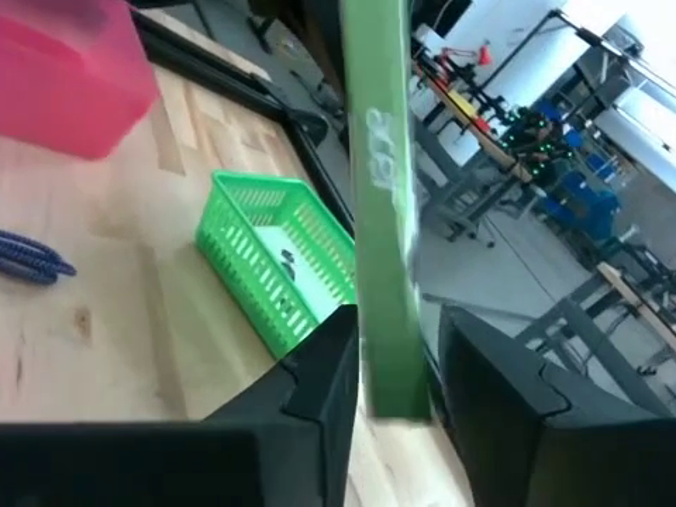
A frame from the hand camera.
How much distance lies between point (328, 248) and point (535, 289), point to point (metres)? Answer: Looks like 3.968 meters.
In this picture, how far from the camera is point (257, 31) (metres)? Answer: Point (257, 31) sits about 3.990 meters away.
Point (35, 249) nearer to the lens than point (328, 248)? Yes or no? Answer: Yes.
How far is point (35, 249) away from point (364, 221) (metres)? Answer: They're about 0.226 meters apart.
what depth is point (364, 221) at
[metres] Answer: About 0.095 meters from the camera.
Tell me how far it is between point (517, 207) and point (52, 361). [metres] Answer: The distance is about 4.785 meters.
